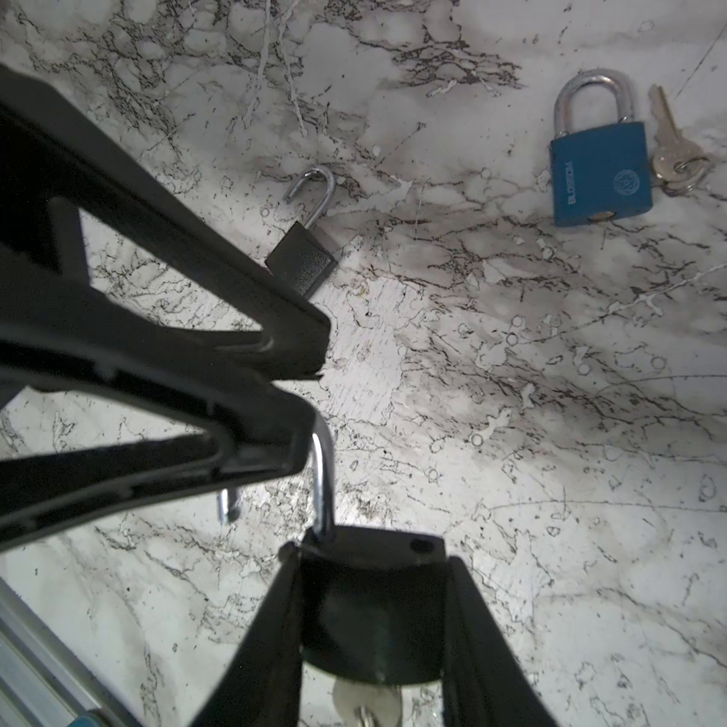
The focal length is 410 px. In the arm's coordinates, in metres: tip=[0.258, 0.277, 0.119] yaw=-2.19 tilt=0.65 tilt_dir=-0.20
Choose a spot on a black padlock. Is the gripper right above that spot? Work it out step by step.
Black padlock: at (369, 617)
Going straight down, the gripper lands at: (376, 580)
Error right in the picture ≈ 0.003 m
Error up in the picture ≈ -0.002 m
Picture right, in the arm's axes = (cos(yaw), sin(yaw)) = (cos(-2.19), sin(-2.19)) = (-0.580, -0.814)
Picture up, in the arm's axes = (-sin(yaw), cos(yaw)) = (0.814, -0.580)
Move = error right · picture right + error up · picture up = 0.003 · (-0.580, -0.814) + (-0.002) · (0.814, -0.580) = (-0.003, -0.001) m
Target = tip + move = (0.258, 0.277) + (-0.003, -0.001) = (0.255, 0.276) m
Length of the move = √((-0.003)² + (-0.001)²) = 0.003 m
Lined up (within 0.02 m)? 0.003 < 0.02, so yes
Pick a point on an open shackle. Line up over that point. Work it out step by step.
Open shackle: at (325, 478)
Going straight down, the gripper lands at: (376, 580)
Error right in the picture ≈ -0.008 m
Error up in the picture ≈ 0.022 m
Picture right, in the arm's axes = (cos(yaw), sin(yaw)) = (cos(-2.19), sin(-2.19)) = (-0.580, -0.814)
Picture up, in the arm's axes = (-sin(yaw), cos(yaw)) = (0.814, -0.580)
Move = error right · picture right + error up · picture up = -0.008 · (-0.580, -0.814) + 0.022 · (0.814, -0.580) = (0.023, -0.006) m
Target = tip + move = (0.258, 0.277) + (0.023, -0.006) = (0.281, 0.271) m
Length of the move = √(0.023² + (-0.006)²) = 0.024 m
Lined up before moving (within 0.02 m)? 0.024 ≥ 0.02, so no
